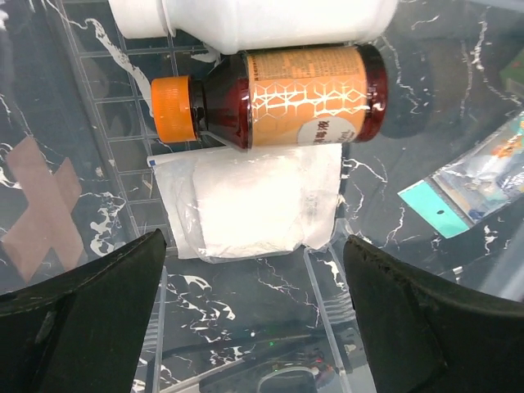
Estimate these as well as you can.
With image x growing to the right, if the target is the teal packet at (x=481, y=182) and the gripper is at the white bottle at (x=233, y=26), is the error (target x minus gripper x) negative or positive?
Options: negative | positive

positive

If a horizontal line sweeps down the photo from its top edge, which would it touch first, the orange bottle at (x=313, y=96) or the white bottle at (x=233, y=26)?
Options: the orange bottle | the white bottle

the white bottle

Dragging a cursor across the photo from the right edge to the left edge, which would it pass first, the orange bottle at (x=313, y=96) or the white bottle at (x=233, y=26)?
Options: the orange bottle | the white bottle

the orange bottle

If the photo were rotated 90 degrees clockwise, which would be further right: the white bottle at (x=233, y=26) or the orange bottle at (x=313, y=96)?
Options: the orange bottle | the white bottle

the white bottle

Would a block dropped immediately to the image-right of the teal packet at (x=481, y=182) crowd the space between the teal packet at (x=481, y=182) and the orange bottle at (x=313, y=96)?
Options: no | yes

no

